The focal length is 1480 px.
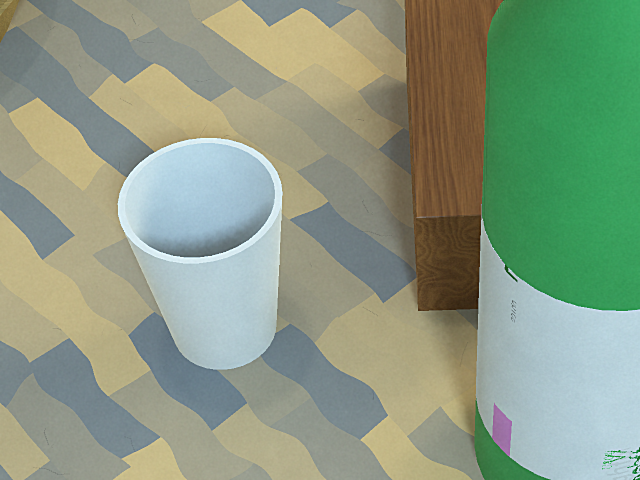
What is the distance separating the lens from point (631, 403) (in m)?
0.532

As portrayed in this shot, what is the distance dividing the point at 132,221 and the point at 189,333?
58mm

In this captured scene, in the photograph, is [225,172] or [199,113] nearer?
[225,172]

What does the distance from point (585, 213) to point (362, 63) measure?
1.154 ft

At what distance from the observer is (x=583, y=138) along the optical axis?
16.96 inches

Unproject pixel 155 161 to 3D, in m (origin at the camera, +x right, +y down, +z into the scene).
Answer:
(-0.070, -0.034, 0.633)

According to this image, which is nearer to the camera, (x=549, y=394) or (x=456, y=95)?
(x=549, y=394)

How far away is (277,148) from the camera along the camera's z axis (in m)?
0.755

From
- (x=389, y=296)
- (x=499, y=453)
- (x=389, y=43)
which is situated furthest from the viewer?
(x=389, y=43)

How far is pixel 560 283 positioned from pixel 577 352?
3.6 centimetres

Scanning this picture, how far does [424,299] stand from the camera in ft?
2.222

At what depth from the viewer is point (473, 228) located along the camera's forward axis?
0.638 m

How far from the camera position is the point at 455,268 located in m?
0.660

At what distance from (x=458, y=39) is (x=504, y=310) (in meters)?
0.214

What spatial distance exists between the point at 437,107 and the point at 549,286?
0.199 metres

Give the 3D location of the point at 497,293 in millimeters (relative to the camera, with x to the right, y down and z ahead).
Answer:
(62, 19, 521)

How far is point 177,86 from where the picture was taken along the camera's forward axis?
31.03 inches

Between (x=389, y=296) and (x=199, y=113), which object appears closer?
(x=389, y=296)

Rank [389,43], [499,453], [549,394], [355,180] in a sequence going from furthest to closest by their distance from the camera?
[389,43]
[355,180]
[499,453]
[549,394]

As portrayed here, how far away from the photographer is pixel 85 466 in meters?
0.644

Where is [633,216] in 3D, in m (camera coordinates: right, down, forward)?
(0.095, -0.007, 0.450)

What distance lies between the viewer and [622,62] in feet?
1.374

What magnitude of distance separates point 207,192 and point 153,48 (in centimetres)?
17.8
